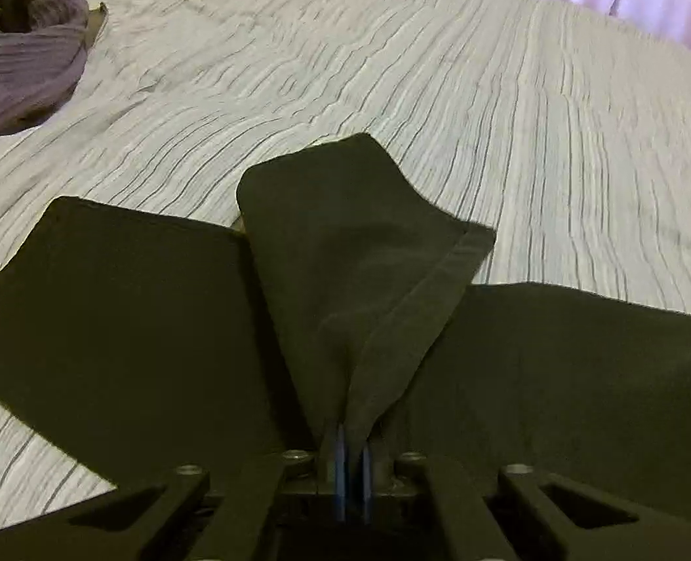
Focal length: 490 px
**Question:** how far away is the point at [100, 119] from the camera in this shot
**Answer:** About 40.7 centimeters.

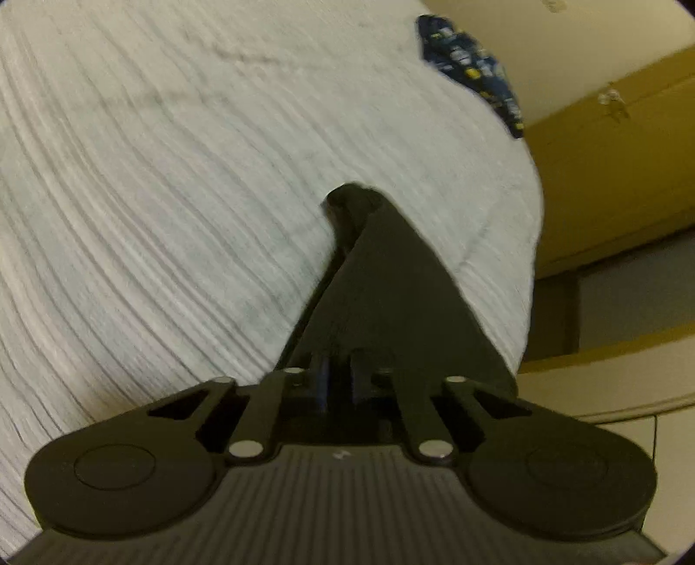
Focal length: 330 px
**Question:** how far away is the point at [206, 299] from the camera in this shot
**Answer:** About 18.7 centimeters.

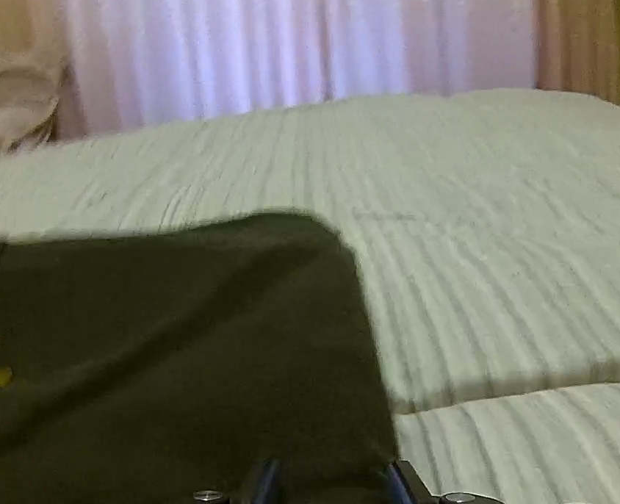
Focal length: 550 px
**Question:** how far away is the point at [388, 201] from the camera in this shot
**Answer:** About 50.7 centimeters.

